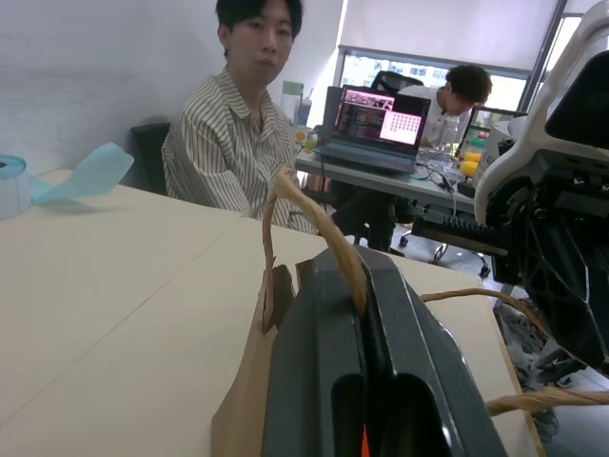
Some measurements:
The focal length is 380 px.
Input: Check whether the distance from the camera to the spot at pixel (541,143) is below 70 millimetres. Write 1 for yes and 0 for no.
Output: 0
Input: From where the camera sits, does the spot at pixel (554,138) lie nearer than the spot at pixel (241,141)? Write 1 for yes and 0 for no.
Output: 1
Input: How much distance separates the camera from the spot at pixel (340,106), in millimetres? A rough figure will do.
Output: Roughly 1268 millimetres.
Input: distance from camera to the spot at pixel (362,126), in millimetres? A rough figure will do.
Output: Roughly 1269 millimetres.
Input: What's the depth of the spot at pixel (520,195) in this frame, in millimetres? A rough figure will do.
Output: Roughly 176 millimetres.
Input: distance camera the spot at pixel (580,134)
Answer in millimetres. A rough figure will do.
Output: Roughly 143 millimetres.
